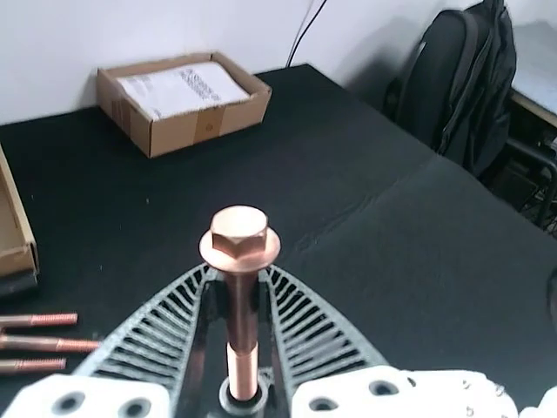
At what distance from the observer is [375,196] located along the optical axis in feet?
1.793

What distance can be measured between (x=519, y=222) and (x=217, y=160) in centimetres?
46.7

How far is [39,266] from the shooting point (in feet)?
1.075

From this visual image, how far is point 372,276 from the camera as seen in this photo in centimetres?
43.6

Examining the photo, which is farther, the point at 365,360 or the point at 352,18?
the point at 352,18

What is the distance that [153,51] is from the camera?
0.530 m

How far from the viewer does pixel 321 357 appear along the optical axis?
0.271ft

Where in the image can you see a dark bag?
[474,78]

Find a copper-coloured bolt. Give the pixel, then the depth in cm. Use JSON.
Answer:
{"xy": [239, 238], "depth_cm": 9.7}

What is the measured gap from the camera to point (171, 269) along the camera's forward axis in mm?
366

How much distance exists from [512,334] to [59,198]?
1.619 ft

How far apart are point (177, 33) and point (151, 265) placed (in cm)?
34.0

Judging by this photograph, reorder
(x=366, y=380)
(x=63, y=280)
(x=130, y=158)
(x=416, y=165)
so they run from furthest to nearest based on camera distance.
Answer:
(x=416, y=165)
(x=130, y=158)
(x=63, y=280)
(x=366, y=380)

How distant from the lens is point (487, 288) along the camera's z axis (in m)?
0.477

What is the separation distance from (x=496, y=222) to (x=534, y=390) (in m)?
0.265

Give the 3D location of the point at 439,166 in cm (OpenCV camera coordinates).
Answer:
(28.1, -5.9, 66.1)

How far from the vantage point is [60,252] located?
34.3 centimetres

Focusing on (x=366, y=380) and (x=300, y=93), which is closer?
(x=366, y=380)

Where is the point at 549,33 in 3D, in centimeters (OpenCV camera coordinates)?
(94.4, -57.2, 132.9)
